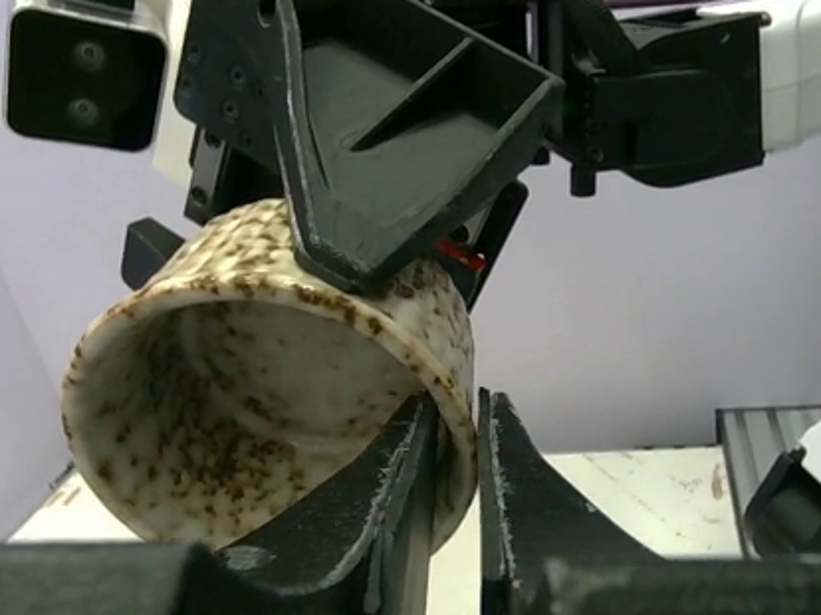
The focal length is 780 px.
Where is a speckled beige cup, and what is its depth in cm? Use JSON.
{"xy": [238, 379], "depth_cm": 17.2}
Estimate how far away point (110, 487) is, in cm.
14.4
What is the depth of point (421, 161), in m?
0.157
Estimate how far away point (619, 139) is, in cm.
27.2
